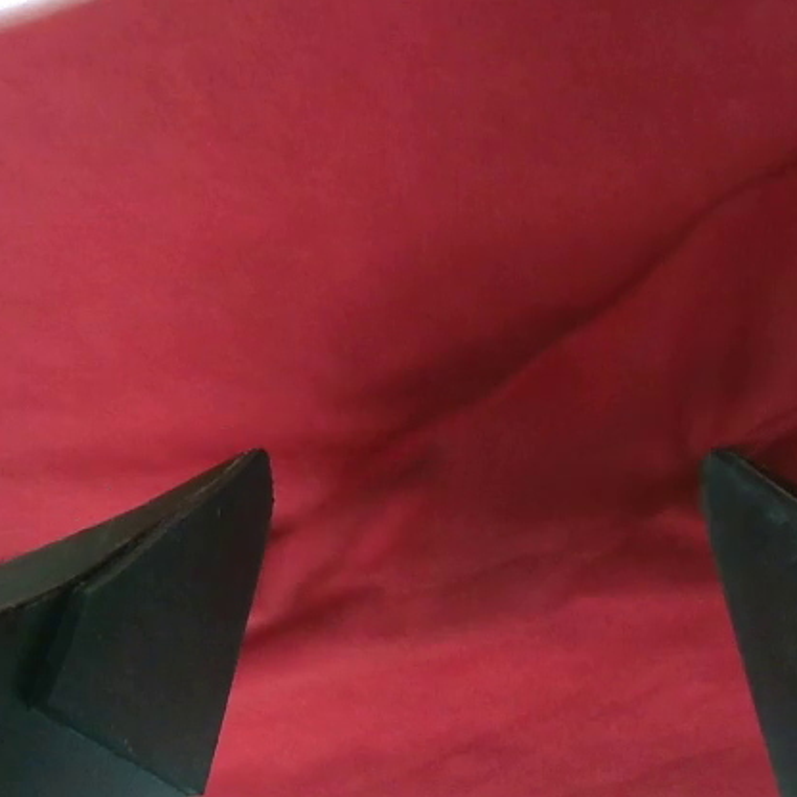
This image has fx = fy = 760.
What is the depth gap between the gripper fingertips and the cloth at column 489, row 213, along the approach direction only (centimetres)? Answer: 3.3
